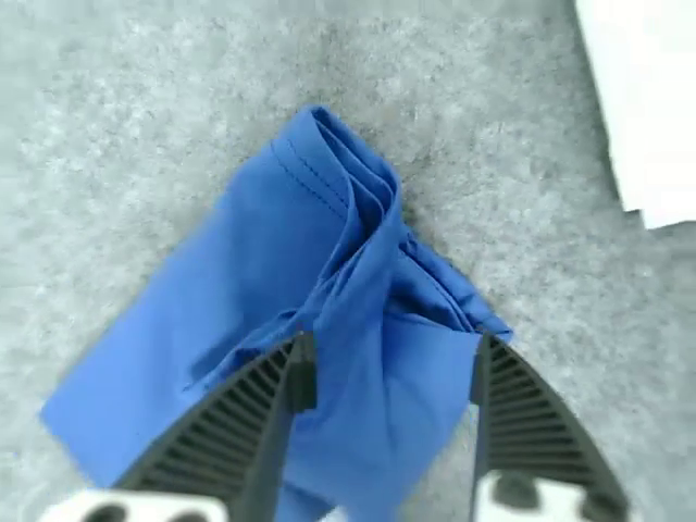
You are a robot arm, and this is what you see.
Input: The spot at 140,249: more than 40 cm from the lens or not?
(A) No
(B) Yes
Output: (A)
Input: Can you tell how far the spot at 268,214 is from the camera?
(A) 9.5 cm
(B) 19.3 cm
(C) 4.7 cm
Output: (B)
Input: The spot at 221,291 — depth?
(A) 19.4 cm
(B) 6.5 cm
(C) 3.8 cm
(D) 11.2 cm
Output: (A)
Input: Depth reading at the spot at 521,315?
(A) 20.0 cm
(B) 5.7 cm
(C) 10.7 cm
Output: (A)
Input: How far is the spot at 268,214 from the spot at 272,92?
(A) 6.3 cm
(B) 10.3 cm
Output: (A)
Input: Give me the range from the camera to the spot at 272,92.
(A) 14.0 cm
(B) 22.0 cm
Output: (B)
